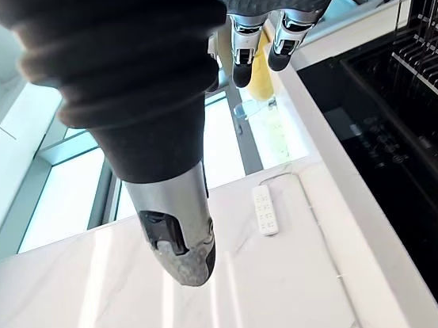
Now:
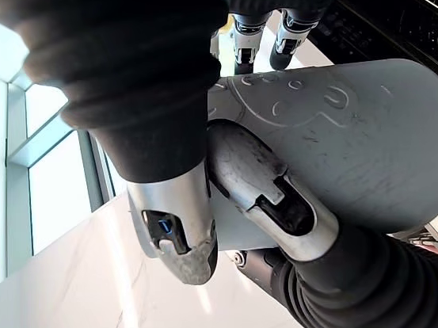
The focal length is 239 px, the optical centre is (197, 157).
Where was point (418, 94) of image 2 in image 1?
out of view
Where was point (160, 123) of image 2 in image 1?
on the gripper
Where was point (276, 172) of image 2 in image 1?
moved
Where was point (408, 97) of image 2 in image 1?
out of view
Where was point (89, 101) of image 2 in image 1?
on the gripper
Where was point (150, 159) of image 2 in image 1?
on the gripper
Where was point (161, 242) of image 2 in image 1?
on the gripper
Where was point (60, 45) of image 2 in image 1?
on the gripper
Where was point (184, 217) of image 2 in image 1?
moved
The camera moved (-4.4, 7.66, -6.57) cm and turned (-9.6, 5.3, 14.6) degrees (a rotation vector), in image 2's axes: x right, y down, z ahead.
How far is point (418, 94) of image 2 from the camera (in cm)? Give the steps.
In image 1: out of view, so can't triangulate
Depth ≈ 9.6 cm
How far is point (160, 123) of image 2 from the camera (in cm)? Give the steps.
In image 1: it moves with the camera, so can't triangulate
Depth ≈ 5.7 cm
